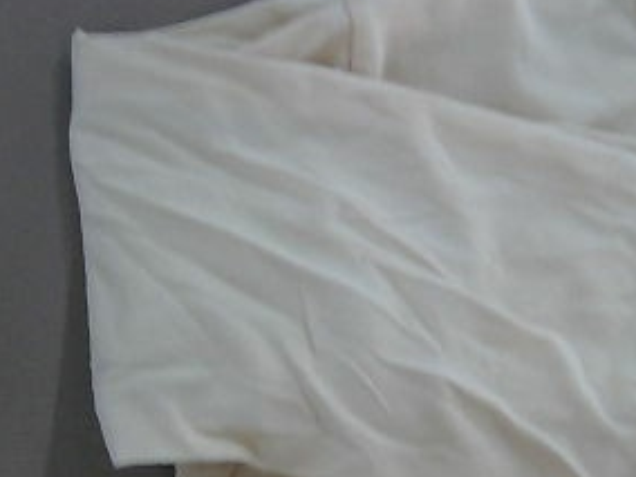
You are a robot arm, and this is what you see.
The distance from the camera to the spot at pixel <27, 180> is 13 inches.
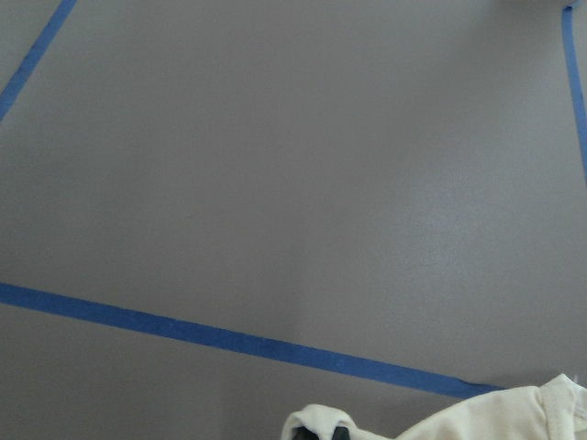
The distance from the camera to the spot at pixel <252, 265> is 9 inches.
